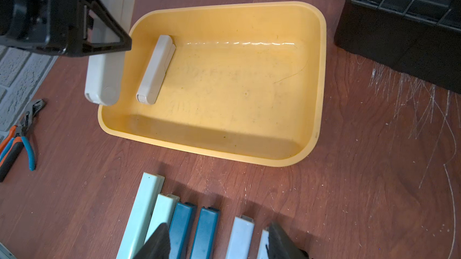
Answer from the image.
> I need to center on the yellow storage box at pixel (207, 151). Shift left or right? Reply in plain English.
To grasp the yellow storage box at pixel (207, 151), the jaws have to slide left.
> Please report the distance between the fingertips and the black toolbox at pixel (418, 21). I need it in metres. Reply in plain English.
The distance from the fingertips to the black toolbox at pixel (418, 21) is 0.298 m.
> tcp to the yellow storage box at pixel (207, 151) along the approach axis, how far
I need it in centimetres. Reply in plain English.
Depth-wise, along the approach, the yellow storage box at pixel (207, 151) lies in front of the fingers by 14.5 cm.
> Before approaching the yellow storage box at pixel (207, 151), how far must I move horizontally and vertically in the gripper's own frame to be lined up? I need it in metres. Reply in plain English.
To line the gripper up with the yellow storage box at pixel (207, 151) in its own frame, it should move 0.021 m to the left and 0.045 m down.
